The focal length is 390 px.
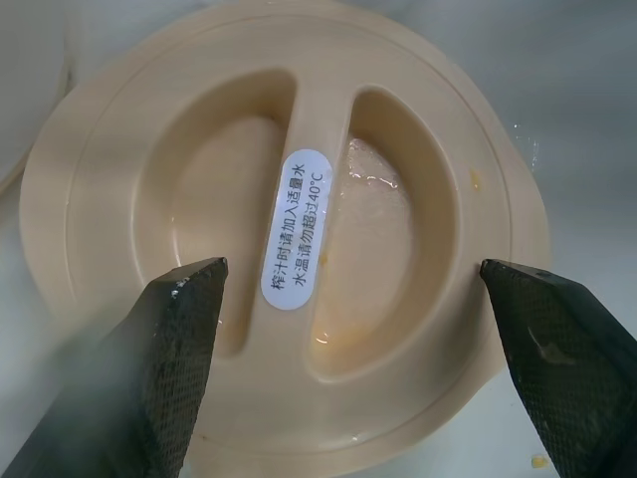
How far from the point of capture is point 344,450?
9.5 centimetres

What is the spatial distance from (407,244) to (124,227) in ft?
0.249

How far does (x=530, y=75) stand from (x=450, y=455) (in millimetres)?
129

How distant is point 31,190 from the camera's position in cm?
10.1

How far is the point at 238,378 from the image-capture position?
91mm

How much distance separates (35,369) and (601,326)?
0.148 meters

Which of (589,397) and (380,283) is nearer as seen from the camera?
(589,397)

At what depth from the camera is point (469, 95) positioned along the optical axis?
0.371 feet

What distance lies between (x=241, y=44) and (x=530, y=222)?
9.4 cm

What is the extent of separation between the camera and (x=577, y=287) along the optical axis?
0.074 meters

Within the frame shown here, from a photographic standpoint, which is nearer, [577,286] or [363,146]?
[577,286]

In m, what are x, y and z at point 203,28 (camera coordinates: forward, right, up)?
(0.112, -0.033, 0.061)

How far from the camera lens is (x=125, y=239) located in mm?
100

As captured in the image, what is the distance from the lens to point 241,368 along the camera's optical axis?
0.092 m

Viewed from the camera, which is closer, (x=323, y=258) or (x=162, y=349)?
(x=162, y=349)

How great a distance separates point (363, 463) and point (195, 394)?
0.152 feet

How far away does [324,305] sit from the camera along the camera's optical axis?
0.344 feet

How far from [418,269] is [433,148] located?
3.3 centimetres

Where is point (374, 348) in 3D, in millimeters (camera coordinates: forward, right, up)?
(100, 15, -28)

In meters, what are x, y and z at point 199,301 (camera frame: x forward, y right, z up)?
(0.081, -0.024, -0.013)

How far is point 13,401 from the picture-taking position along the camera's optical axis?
0.395ft
